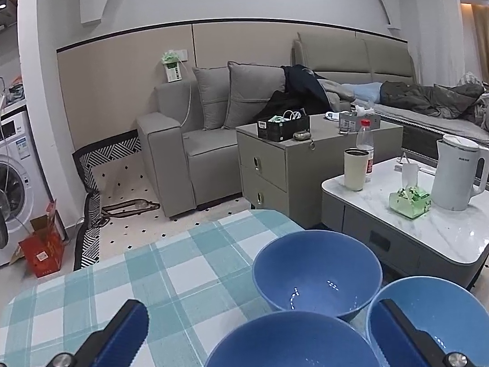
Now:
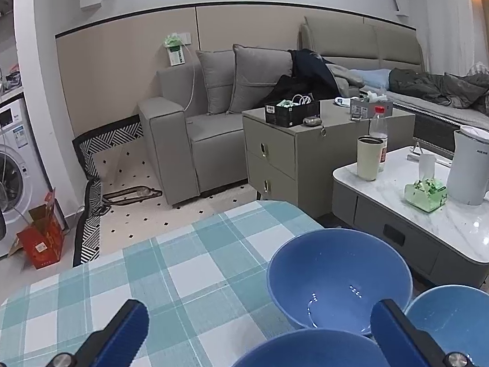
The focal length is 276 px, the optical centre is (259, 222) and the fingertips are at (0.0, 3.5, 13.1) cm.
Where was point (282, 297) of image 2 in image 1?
[268, 290]
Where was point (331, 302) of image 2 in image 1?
[312, 296]
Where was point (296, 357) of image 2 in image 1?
[275, 337]
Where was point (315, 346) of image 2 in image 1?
[292, 327]
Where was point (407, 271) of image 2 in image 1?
[379, 266]
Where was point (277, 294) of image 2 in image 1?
[263, 288]
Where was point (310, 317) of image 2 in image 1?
[292, 307]
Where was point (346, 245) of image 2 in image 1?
[324, 245]
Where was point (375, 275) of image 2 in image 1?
[352, 272]
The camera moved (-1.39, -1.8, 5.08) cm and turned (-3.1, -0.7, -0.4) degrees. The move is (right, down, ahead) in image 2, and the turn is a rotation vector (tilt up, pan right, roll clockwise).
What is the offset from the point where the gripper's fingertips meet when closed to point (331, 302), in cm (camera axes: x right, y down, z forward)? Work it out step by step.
In image 1: (312, 296)
Lens distortion: too large to triangulate
Depth: about 34.9 cm
Right of the camera: about 9.6 cm
Down from the camera: about 10.7 cm
Offset = (right, down, depth) - fingertips = (9.6, 10.7, 34.9) - (0.0, 3.5, 13.1) = (9.6, 7.2, 21.8) cm
Is that point where the fingertips would close? no
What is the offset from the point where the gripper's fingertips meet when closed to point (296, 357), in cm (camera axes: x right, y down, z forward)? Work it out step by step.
In image 1: (275, 337)
Lens distortion: too large to triangulate
Depth: about 23.8 cm
Right of the camera: about 3.5 cm
Down from the camera: about 12.8 cm
Offset = (right, down, depth) - fingertips = (3.5, 12.8, 23.8) - (0.0, 3.5, 13.1) = (3.5, 9.3, 10.7) cm
Is that point where the fingertips would close? no
